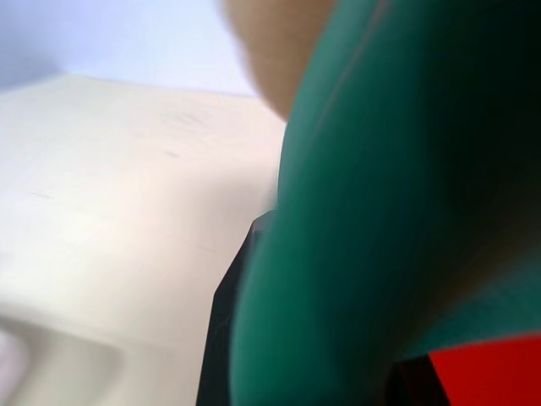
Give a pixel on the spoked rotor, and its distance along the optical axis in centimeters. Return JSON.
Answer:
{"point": null, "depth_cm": null}
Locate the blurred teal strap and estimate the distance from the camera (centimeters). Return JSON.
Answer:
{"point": [338, 254], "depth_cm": 6.6}
